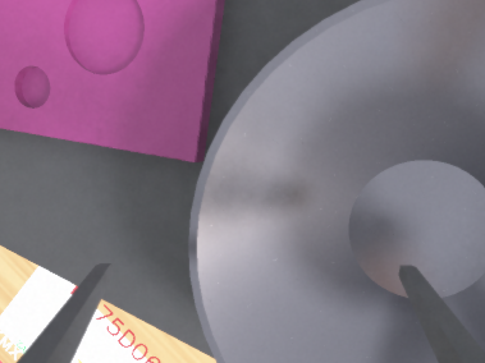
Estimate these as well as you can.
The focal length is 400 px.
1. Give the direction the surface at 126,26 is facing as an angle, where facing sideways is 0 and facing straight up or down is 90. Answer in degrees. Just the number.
90
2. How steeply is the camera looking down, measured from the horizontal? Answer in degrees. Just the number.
75
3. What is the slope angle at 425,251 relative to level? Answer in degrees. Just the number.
0
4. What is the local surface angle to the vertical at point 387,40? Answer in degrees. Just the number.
45
